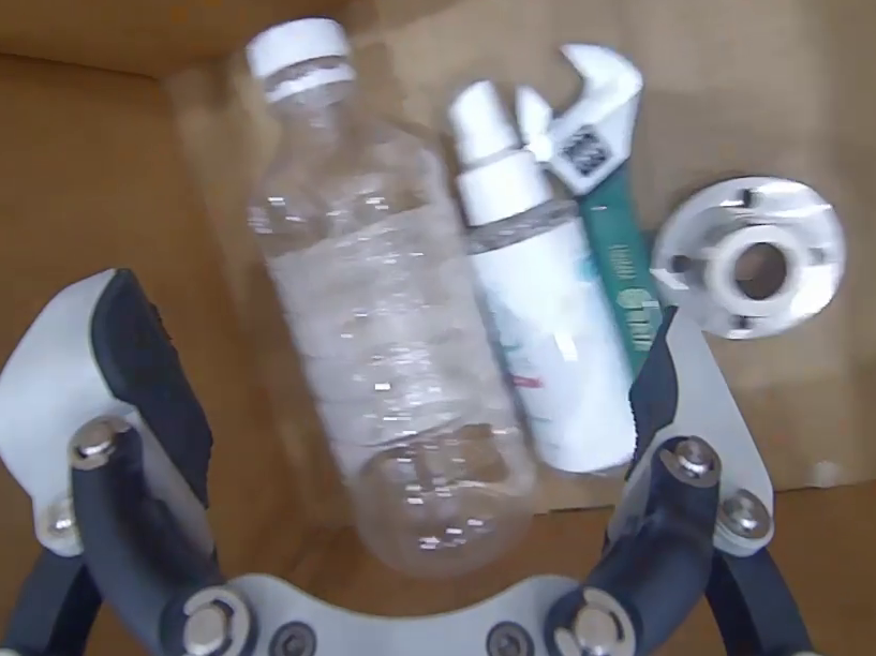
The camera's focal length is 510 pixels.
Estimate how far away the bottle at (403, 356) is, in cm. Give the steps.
Physical size ≈ 18.4 cm
Edges: (286, 23), (477, 566)
Size in pixels = sqrt((477 - 286)^2 + (566 - 23)^2) = 576 px
Depth = focal length * physical size / size in pixels = 510 * 18.4 / 576 = 16.3 cm
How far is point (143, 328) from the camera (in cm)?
10.0
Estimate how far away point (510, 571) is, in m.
0.200
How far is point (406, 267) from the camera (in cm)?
16.4
